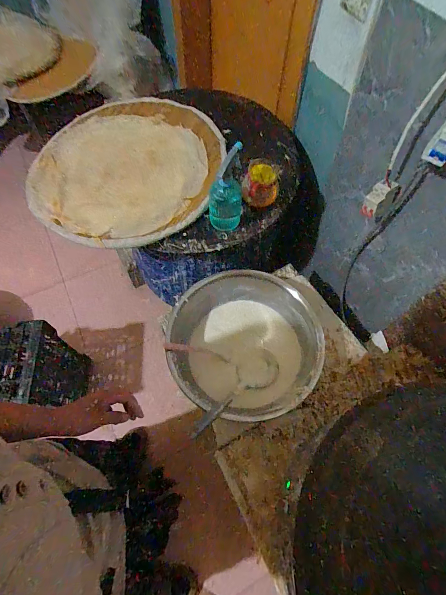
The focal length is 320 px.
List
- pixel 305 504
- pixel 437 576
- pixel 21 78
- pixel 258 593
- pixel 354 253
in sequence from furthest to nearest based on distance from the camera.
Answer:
pixel 21 78, pixel 258 593, pixel 354 253, pixel 305 504, pixel 437 576

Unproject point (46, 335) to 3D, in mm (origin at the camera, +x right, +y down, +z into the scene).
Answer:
(-625, 136, 1140)

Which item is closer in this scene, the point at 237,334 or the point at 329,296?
the point at 237,334

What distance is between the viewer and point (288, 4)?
27.83 inches

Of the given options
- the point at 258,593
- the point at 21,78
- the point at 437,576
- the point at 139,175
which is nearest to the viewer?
the point at 437,576

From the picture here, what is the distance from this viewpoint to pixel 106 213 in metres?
0.83

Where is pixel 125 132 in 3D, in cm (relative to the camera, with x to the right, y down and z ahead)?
(-28.6, -48.6, 94.4)

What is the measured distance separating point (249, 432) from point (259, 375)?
14.5 cm

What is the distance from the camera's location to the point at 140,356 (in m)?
1.49

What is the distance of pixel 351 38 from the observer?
31.46 inches

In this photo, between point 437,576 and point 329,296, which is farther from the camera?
point 329,296

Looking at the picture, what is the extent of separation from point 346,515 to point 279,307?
51.0cm

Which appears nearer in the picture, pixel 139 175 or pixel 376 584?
pixel 376 584

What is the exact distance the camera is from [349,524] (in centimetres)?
67.6

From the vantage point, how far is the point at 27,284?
1551mm

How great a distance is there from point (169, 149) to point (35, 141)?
1.22 meters

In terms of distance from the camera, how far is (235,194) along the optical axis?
78.0 cm

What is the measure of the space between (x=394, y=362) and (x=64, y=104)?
1736 mm

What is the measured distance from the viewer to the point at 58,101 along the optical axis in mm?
1482

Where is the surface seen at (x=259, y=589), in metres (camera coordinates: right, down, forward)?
(0.129, 1.042, 1.146)

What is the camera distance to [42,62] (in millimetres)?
1302

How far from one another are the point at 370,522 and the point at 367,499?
0.143ft

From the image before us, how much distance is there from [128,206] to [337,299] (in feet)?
2.52
